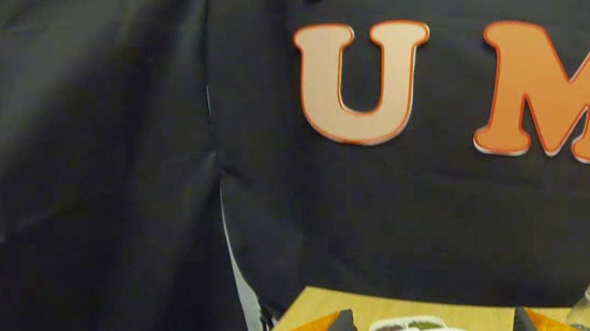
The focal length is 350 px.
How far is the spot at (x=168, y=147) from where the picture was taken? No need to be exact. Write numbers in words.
Eight hundred seven millimetres
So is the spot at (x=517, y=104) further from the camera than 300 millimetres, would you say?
Yep
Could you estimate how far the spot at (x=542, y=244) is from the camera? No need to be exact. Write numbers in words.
Five hundred sixty-seven millimetres
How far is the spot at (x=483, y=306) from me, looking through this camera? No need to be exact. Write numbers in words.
Six hundred seven millimetres
